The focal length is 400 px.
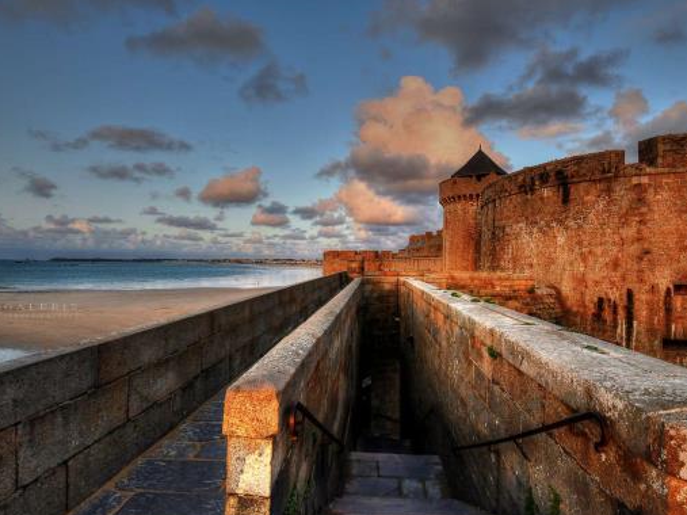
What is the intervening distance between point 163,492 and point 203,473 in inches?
13.7

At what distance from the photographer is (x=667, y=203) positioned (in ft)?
46.5

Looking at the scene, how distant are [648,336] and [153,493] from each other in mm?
16515

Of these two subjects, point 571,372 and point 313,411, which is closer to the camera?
point 571,372

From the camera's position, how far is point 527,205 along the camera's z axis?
1754 centimetres

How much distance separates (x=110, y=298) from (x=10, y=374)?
27.2 meters

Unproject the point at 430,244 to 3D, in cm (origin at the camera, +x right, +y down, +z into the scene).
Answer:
(965, -139, 4497)

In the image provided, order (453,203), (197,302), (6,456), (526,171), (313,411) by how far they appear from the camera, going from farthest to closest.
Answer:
(453,203) → (197,302) → (526,171) → (313,411) → (6,456)

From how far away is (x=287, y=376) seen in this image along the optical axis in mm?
2080

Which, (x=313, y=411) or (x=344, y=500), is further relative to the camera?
(x=344, y=500)

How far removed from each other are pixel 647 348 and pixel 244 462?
54.9 ft

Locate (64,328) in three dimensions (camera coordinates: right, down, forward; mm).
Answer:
(-9442, 2420, 13723)

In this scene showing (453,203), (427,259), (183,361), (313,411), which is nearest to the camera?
(313,411)

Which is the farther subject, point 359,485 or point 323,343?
point 359,485

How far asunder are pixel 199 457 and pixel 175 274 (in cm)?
8257

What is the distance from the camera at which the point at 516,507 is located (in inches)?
122

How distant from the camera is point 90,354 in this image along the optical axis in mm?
2821

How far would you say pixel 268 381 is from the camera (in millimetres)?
1918

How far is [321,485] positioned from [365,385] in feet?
32.4

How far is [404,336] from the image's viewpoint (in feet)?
38.6

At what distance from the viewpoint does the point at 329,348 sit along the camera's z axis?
3.93 m

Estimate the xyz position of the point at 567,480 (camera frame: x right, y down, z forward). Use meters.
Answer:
(1.30, 1.30, 2.33)

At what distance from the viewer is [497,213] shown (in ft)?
64.1
